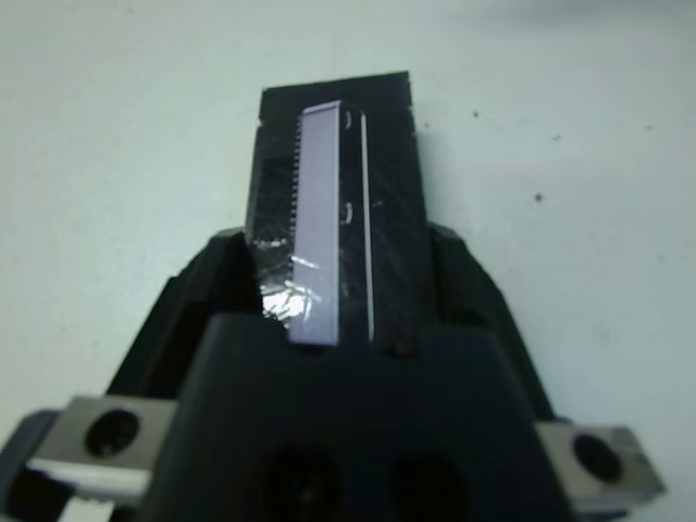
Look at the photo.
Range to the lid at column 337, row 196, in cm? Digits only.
9.5
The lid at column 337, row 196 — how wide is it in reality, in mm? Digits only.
53
